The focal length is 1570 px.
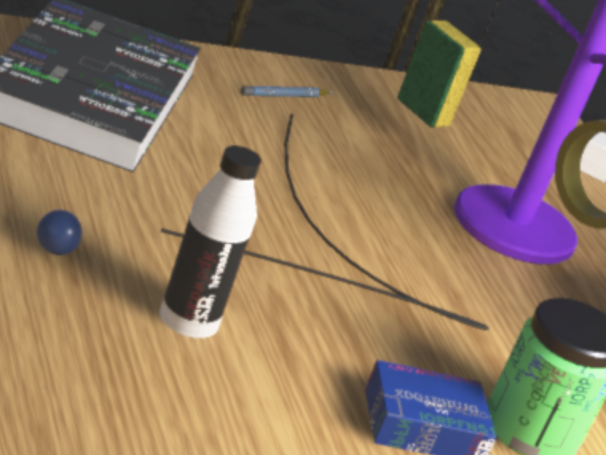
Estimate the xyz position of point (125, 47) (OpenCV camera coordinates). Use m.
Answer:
(-0.182, -0.185, 1.600)

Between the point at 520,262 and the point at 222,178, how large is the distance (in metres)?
0.433

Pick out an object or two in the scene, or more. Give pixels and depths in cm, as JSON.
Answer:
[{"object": "jar", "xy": [555, 379], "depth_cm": 122.6}, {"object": "book", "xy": [86, 83], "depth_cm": 150.7}, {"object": "bottle", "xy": [212, 246], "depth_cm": 122.2}]

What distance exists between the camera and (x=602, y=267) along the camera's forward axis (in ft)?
5.188

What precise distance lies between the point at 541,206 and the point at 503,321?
0.223 m

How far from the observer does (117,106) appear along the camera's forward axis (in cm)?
148.8

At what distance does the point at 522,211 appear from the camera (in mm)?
1567

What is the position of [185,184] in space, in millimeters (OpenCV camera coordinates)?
(-110, -41, 1470)

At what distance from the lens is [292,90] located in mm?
1689

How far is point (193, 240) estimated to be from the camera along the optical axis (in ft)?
4.027

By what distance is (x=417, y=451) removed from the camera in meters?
1.228

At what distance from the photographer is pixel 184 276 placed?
1244mm

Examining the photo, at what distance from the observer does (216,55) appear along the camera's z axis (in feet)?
5.672
